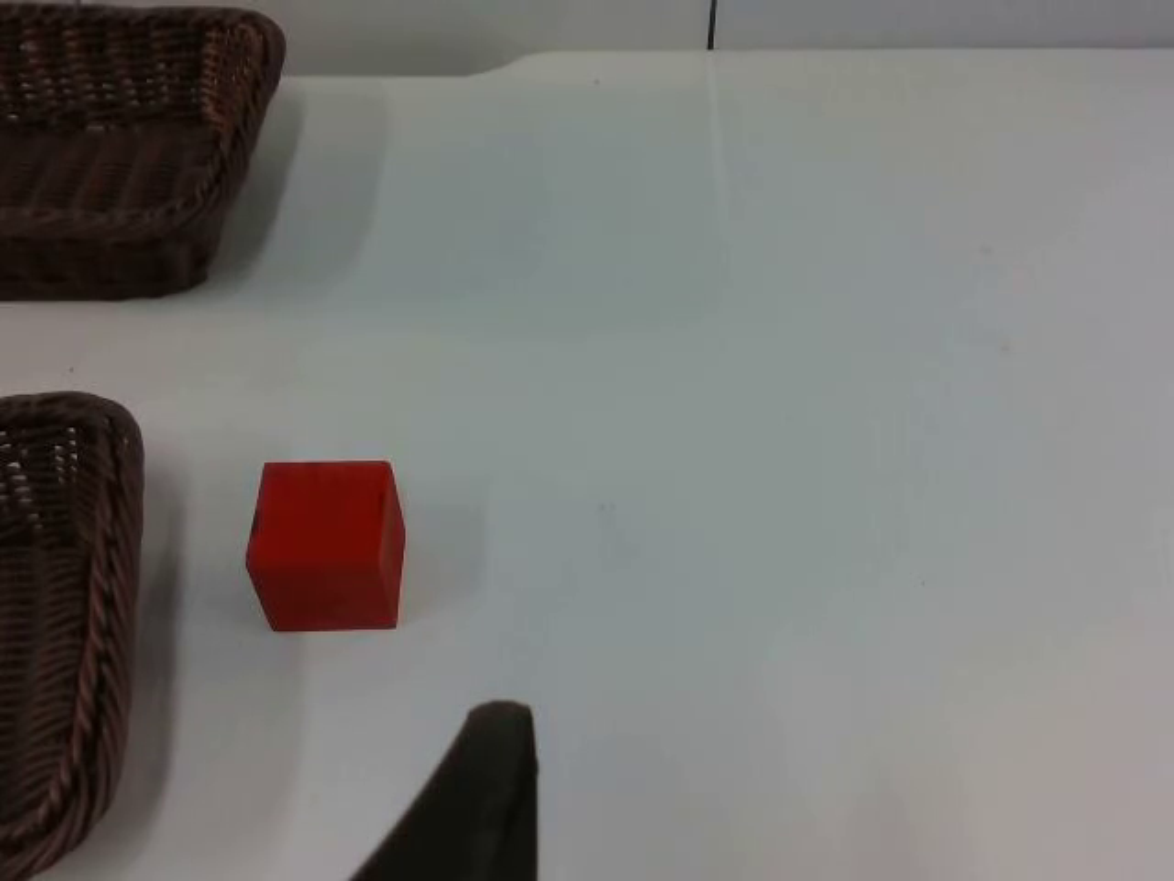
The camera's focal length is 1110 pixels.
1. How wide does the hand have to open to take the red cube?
roughly 62 millimeters
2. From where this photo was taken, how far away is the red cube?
It's about 406 millimeters away.
